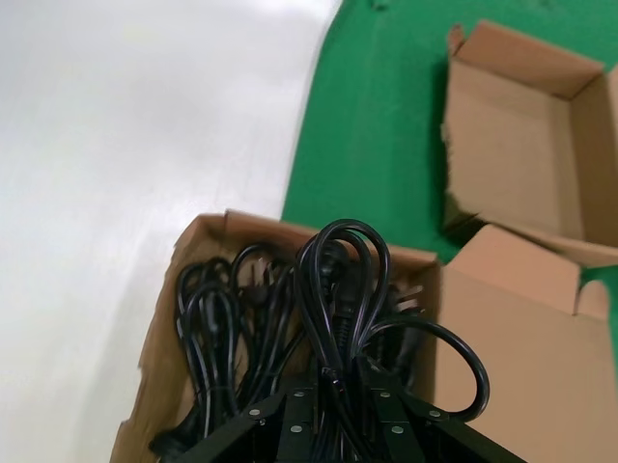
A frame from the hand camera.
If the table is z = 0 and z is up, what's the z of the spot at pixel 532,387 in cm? 2.9 cm.
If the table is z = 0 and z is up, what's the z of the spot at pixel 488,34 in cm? 4.7 cm.
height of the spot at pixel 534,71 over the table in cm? 2.3 cm.
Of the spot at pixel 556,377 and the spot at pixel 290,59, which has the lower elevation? The spot at pixel 290,59.
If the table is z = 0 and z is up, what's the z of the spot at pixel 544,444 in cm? 2.6 cm.
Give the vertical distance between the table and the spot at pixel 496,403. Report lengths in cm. 3.9 cm.
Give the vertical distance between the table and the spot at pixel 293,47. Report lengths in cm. 0.0 cm.
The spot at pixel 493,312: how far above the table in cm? 4.0 cm.
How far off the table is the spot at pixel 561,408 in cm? 2.1 cm.
